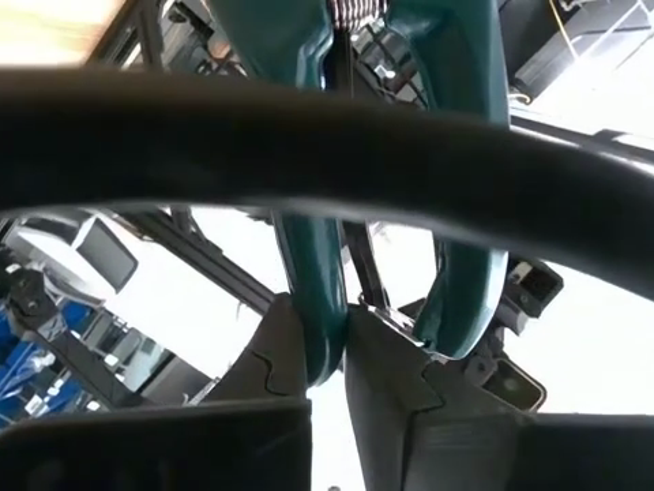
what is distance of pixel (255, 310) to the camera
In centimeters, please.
70.1cm.
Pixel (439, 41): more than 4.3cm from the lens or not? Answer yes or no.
Yes.
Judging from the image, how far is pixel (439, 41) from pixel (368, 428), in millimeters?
71mm.
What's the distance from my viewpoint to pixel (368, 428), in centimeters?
7.8cm.
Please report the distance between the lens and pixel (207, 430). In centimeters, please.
3.5cm.
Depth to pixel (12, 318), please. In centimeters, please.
65.1cm.
